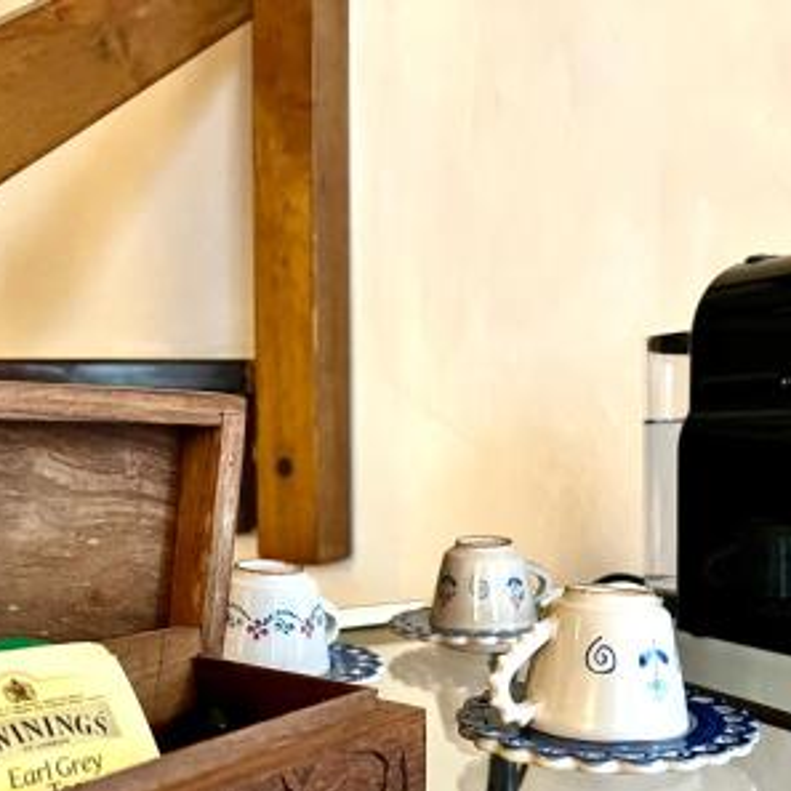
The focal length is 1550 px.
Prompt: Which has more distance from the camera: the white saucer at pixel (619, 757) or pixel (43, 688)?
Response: the white saucer at pixel (619, 757)

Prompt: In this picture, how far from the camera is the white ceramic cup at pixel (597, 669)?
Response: 63.8 cm

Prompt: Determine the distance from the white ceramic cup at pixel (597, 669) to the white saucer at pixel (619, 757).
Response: 4.0 cm

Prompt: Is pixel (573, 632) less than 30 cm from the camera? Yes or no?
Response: no

